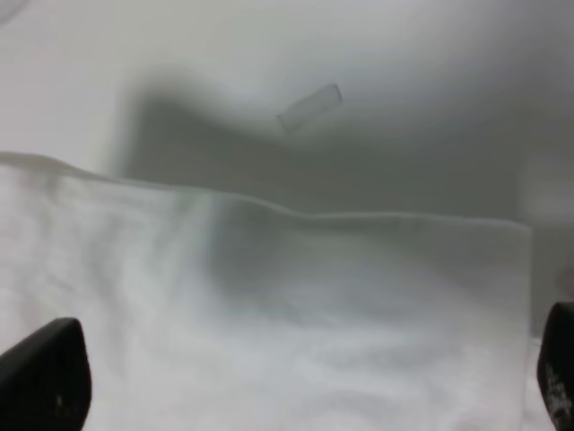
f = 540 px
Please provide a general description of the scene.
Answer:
A piece of pale fabric lies across the lower part of the view on a light, smooth surface. A small translucent piece rests on the surface beyond the fabric's edge, and soft shadows fall across the area. Dark gripper tips are visible at the lower left and right edges.
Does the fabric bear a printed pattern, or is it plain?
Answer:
The fabric is plain, with no printed pattern visible.
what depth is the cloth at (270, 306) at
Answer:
223 millimeters
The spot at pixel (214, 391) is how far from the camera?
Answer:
224 millimeters
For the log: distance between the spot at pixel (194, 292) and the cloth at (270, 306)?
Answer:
32 millimeters
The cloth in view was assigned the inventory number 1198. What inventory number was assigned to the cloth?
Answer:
The cloth was assigned inventory number 1198.
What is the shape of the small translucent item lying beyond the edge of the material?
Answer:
It is roughly rectangular and elongated.
